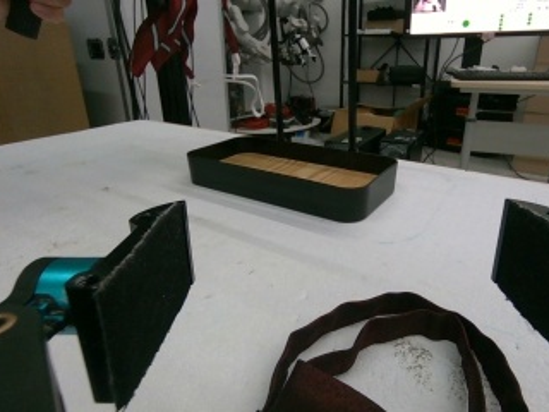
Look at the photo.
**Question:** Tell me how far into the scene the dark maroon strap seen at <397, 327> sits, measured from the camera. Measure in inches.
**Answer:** 7.0 inches or so.

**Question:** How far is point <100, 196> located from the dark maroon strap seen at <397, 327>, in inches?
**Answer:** That's roughly 12.0 inches.

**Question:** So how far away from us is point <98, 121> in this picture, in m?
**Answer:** I'd say 2.369 metres.

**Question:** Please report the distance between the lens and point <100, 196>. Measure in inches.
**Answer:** Its depth is about 14.6 inches.

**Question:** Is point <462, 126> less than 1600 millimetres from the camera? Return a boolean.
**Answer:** False

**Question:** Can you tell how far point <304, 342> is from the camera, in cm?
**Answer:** Looks like 17.2 centimetres.

